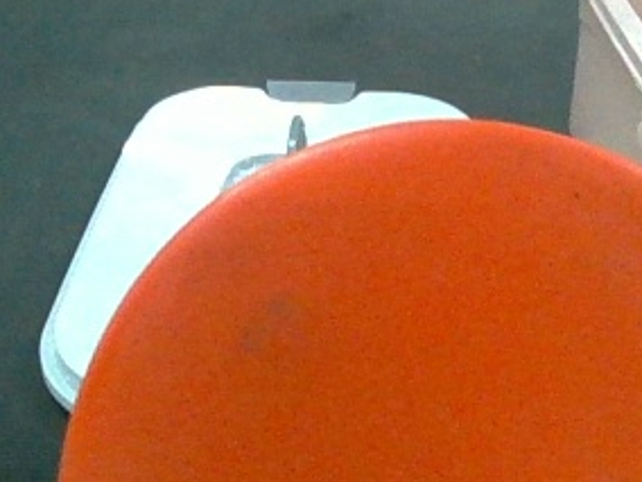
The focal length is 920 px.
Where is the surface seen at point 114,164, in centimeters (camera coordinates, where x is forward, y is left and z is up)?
(60.9, 13.9, 5.1)

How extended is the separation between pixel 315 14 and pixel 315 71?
0.142 meters

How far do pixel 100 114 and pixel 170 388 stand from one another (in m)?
0.628

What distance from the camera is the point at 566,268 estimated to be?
2.76 inches

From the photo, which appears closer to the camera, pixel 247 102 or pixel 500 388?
pixel 500 388

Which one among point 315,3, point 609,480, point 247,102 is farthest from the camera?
point 315,3

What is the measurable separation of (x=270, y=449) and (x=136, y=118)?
62.0 centimetres

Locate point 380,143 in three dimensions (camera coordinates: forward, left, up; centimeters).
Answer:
(7.4, -0.5, 0.8)

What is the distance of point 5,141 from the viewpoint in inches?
24.82

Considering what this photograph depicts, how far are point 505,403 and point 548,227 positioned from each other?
0.014 m

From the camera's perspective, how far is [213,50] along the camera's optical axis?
2.570 ft

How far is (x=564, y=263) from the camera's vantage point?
0.070 meters

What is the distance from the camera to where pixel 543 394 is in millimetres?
68

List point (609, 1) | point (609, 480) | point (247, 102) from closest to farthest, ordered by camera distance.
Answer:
point (609, 480)
point (609, 1)
point (247, 102)

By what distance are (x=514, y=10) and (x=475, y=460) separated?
2.856 ft

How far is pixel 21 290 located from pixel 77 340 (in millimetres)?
73

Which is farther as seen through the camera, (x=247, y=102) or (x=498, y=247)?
(x=247, y=102)

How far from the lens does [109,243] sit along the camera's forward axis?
1.655 ft

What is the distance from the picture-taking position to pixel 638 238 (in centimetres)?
7.1

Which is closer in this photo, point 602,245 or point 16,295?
point 602,245

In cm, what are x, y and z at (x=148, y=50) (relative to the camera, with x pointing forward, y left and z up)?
(78.0, 15.0, 16.3)

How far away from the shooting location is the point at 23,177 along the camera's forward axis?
1.925 ft

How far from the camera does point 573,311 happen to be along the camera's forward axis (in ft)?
0.227
